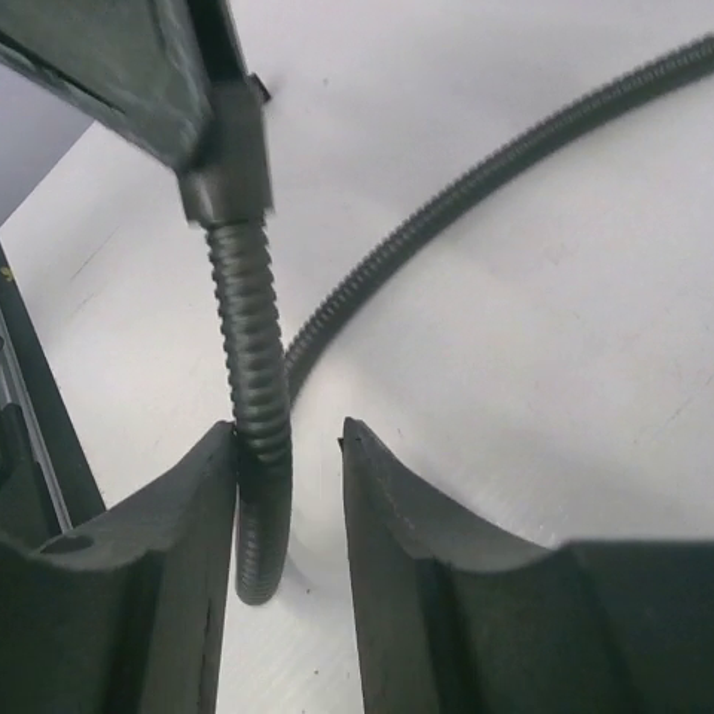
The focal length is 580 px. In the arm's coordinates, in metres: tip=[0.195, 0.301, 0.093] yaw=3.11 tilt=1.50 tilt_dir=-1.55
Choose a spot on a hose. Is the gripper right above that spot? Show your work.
Hose: pixel (238, 246)
Spot straight below the gripper: (292, 433)
Error right in the picture ~ 0.017 m (measured parallel to the ground, though from here the point appears left of the landing spot)
Error up in the picture ~ 0.019 m
Picture right, in the arm's axes = (cos(yaw), sin(yaw)) = (cos(3.11), sin(3.11)) = (-1.000, 0.032)
Picture up, in the arm's axes = (-sin(yaw), cos(yaw)) = (-0.032, -1.000)
Move = error right * picture right + error up * picture up = 0.017 * (-1.000, 0.032) + 0.019 * (-0.032, -1.000) = (-0.018, -0.018) m
Goal = tip + move = (0.195, 0.301) + (-0.018, -0.018) = (0.177, 0.283) m
Length of the move = sqrt((-0.018)**2 + (-0.018)**2) = 0.025 m
Lined up (within 0.02 m)? 0.025 >= 0.02, so no
